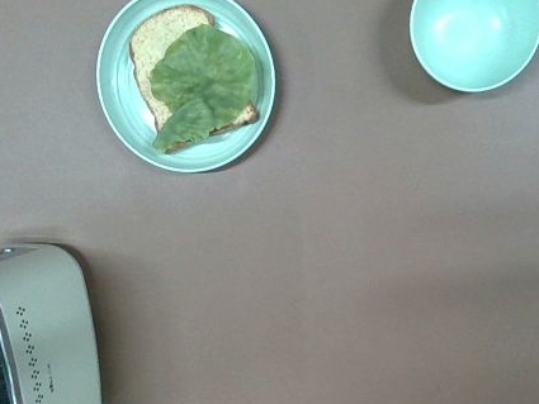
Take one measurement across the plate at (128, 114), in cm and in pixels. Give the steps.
Actual size ≈ 20.0 cm
Opposite edges: (97, 78), (274, 78)
Apparent size = 274 - 97 = 177 px
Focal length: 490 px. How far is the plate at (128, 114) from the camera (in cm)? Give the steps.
Distance from the camera = focal length × actual size / apparent size = 490 × 20.0 / 177 = 55.4 cm
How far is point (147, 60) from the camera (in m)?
0.54
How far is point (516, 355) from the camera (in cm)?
62.3
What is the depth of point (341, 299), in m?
0.61
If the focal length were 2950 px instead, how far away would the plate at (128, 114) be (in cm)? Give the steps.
Distance from the camera = focal length × actual size / apparent size = 2950 × 20.0 / 177 = 333.3 cm
